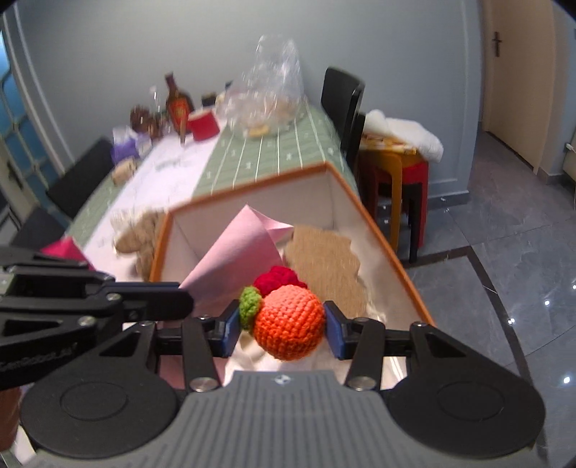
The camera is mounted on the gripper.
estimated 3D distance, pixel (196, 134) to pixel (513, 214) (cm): 176.0
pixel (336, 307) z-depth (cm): 12.7
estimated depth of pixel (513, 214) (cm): 120.9
